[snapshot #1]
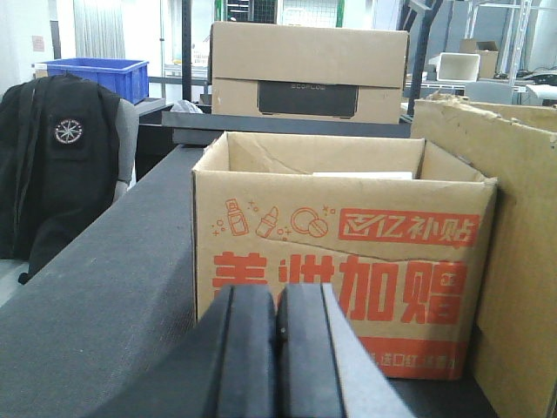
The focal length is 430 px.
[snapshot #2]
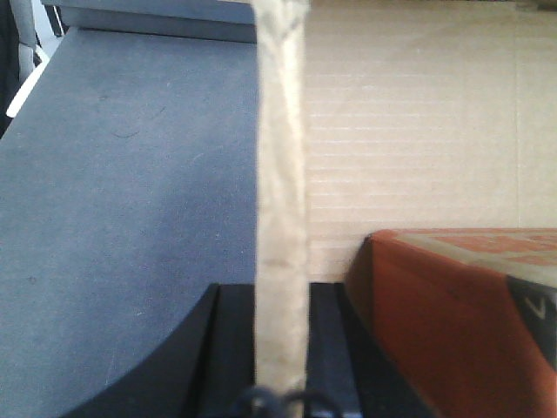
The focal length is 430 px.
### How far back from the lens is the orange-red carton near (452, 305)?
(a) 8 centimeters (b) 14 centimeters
(b) 14 centimeters

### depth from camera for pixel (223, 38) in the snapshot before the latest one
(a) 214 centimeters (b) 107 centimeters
(b) 107 centimeters

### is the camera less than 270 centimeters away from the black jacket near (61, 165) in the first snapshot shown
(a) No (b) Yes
(b) Yes

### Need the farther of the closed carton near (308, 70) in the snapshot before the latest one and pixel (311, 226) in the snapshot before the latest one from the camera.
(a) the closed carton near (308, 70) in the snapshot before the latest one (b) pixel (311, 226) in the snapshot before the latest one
(a) the closed carton near (308, 70) in the snapshot before the latest one

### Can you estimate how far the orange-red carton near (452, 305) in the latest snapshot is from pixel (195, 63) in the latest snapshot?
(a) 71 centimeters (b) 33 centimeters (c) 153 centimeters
(a) 71 centimeters

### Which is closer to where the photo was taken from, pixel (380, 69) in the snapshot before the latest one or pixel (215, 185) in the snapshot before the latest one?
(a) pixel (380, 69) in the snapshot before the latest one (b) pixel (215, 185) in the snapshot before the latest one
(b) pixel (215, 185) in the snapshot before the latest one

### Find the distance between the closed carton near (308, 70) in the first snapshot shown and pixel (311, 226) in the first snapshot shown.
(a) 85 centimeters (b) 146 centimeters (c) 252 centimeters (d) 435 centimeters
(a) 85 centimeters

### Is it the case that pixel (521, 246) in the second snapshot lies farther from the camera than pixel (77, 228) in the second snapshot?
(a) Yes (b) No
(b) No

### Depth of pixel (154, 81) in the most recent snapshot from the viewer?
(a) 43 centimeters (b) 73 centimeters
(b) 73 centimeters

